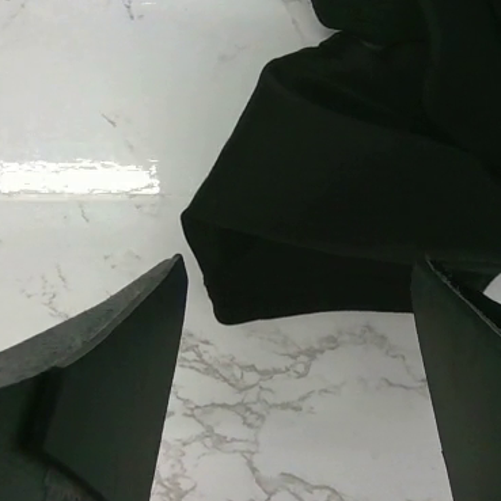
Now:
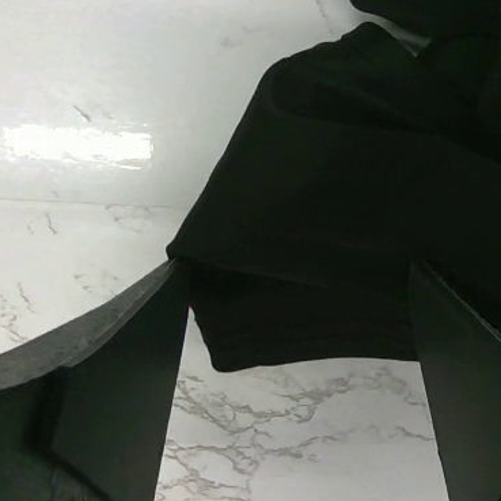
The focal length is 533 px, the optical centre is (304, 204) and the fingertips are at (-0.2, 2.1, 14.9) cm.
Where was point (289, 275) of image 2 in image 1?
[281, 237]
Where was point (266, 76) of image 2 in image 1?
[265, 70]
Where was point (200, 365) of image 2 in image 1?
[209, 328]
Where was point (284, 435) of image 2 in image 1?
[285, 390]
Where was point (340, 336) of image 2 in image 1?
[326, 292]
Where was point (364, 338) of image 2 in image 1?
[347, 293]
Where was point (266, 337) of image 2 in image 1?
[266, 297]
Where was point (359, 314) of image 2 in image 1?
[340, 271]
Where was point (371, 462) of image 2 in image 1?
[361, 412]
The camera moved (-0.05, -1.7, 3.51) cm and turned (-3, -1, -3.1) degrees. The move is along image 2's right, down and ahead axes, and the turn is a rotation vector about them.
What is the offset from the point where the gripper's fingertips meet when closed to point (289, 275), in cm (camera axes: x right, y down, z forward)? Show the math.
Same point in image 1: (281, 237)
Lens distortion: small
Corrected for the turn = (281, 237) rotated by (3, 1, 3.1) degrees = (289, 208)
Parallax in y = 208 − 275 = -67 px
Pixels from centre = 208 − 204 = 4 px
Depth = (focal length × move down − pixels from centre × move ahead) ÷ parallax = (533 × (-1.7) − 4 × 3.51) ÷ (-67) = (-906.1 − 14.04) ÷ (-67) = -920.14 ÷ (-67) = 13.7 cm
Right of the camera = (x − centre x) × depth ÷ focal length = (289 − 304) × 13.7 ÷ 533 = -0.4 cm
Down from the camera = (y − centre y) × depth ÷ focal length = (275 − 204) × 13.7 ÷ 533 = 1.8 cm
Offset = (right, down, depth) − fingertips = (-0.4, 1.8, 13.7) − (-0.2, 2.1, 14.9) = (-0.2, -0.3, -1.2) cm
Between the fingers? maybe
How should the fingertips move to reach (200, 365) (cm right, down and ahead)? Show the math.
Same point in image 1: (209, 328)
Lens distortion: small
Corrected for the turn = (209, 328) rotated by (3, 1, 3.1) degrees = (214, 294)
Parallax in y = 294 − 365 = -71 px
Pixels from centre = 294 − 204 = 90 px
Depth = (focal length × move down − pixels from centre × move ahead) ÷ parallax = (533 × (-1.7) − 90 × 3.51) ÷ (-71) = (-906.1 − 315.9) ÷ (-71) = -1222 ÷ (-71) = 17.2 cm
Right of the camera = (x − centre x) × depth ÷ focal length = (200 − 304) × 17.2 ÷ 533 = -3.4 cm
Down from the camera = (y − centre y) × depth ÷ focal length = (365 − 204) × 17.2 ÷ 533 = 5.2 cm
Offset = (right, down, depth) − fingertips = (-3.4, 5.2, 17.2) − (-0.2, 2.1, 14.9) = (-3.2, 3.1, 2.3) cm
Between the fingers? no
